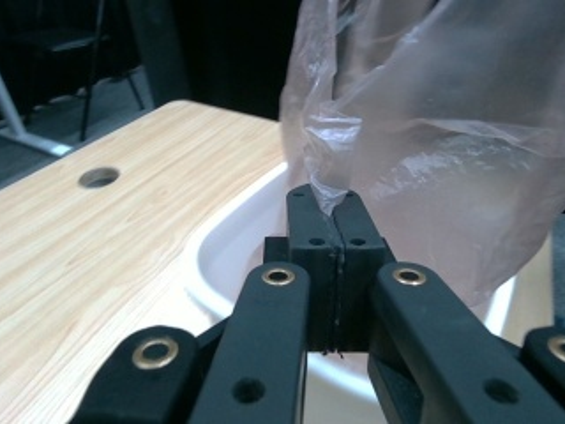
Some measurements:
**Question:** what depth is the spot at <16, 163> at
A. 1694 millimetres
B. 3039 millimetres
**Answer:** A

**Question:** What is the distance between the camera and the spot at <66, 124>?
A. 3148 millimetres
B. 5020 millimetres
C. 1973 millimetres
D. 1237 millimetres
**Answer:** C

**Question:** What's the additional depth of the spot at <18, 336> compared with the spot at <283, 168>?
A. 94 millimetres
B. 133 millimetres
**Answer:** A

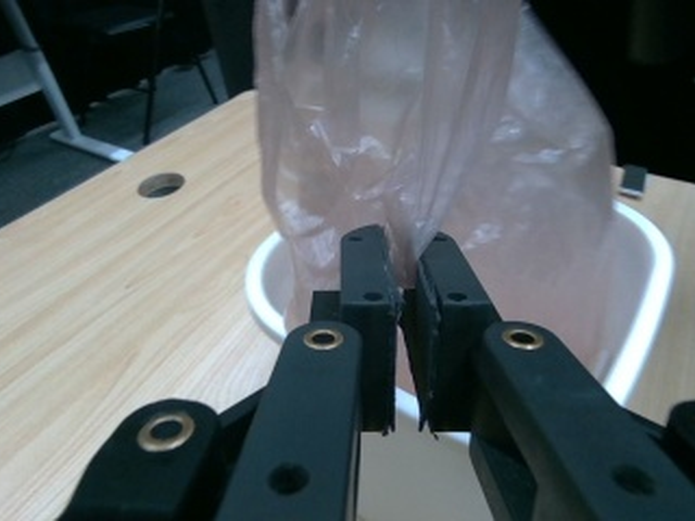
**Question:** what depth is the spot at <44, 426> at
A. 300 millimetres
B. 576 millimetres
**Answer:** A

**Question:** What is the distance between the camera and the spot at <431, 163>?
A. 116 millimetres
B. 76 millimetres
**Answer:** A

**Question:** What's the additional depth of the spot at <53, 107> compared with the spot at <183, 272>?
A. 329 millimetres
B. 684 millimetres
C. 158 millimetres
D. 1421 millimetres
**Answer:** D

